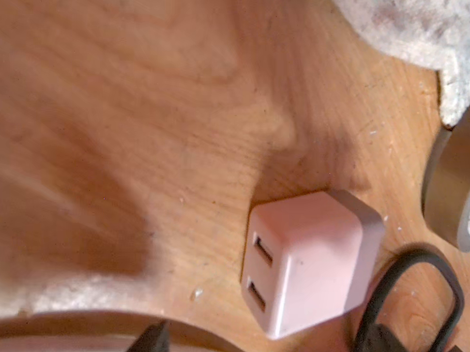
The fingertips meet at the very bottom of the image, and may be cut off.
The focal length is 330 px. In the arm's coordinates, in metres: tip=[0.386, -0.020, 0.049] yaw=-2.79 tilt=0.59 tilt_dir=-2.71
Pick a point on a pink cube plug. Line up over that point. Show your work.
Pink cube plug: pixel (311, 261)
Where the gripper would land: (213, 271)
Error right in the image: about 0.023 m
Error up in the image: about 0.012 m
Image right, in the arm's axes = (cos(yaw), sin(yaw)) = (cos(-2.79), sin(-2.79)) = (-0.939, -0.344)
Image up, in the arm's axes = (-sin(yaw), cos(yaw)) = (0.344, -0.939)
Move = error right * image right + error up * image up = 0.023 * (-0.939, -0.344) + 0.012 * (0.344, -0.939) = (-0.017, -0.019) m
Goal = tip + move = (0.386, -0.020) + (-0.017, -0.019) = (0.369, -0.039) m
Distance to move = sqrt((-0.017)^2 + (-0.019)^2) = 0.025 m
Lined up already (within 0.02 m)? 0.025 >= 0.02, so no
